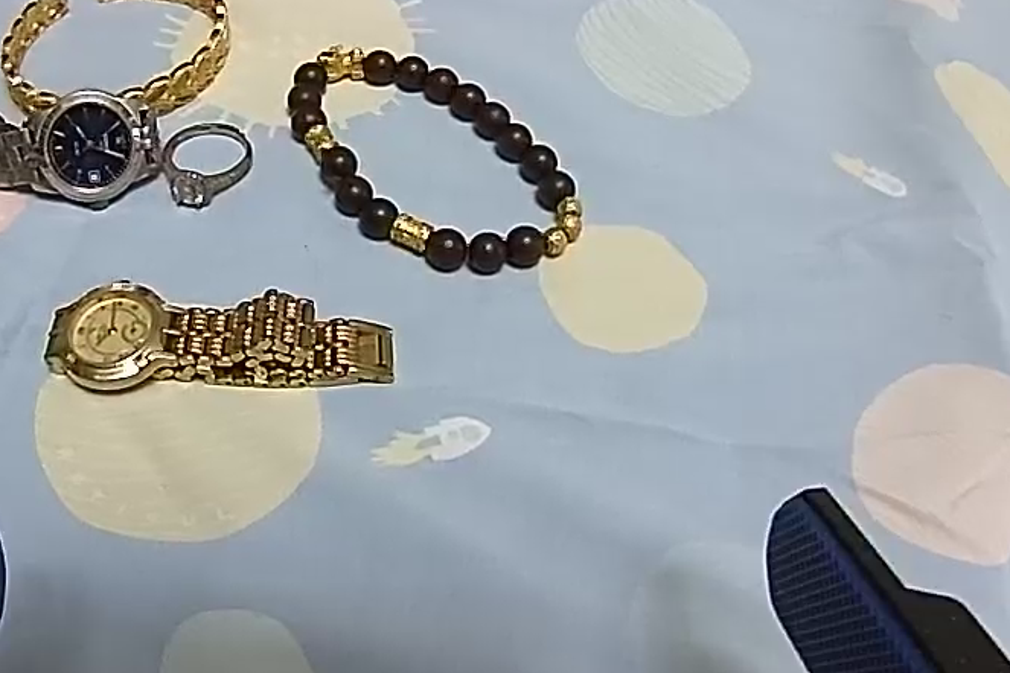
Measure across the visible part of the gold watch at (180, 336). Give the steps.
True size ≈ 6.6 cm
Opposite edges: (47, 340), (391, 330)
Size in the image = sqrt((391 - 47)^2 + (340 - 330)^2) = 344 px
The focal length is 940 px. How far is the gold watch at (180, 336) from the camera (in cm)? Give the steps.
Distance = focal length * true size / size in the image = 940 * 6.6 / 344 = 18.0 cm
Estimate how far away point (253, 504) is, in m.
0.154
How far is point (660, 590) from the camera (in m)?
0.144
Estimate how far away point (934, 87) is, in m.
0.227
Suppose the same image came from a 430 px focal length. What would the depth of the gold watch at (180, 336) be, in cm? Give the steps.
Distance = focal length * true size / size in the image = 430 * 6.6 / 344 = 8.2 cm
